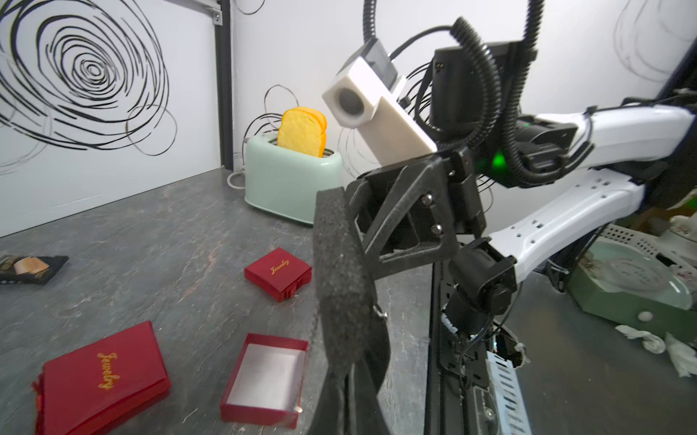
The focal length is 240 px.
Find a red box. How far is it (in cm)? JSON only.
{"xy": [279, 272], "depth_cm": 42.9}
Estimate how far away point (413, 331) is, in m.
0.408
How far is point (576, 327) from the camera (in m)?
0.490
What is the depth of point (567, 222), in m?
0.336
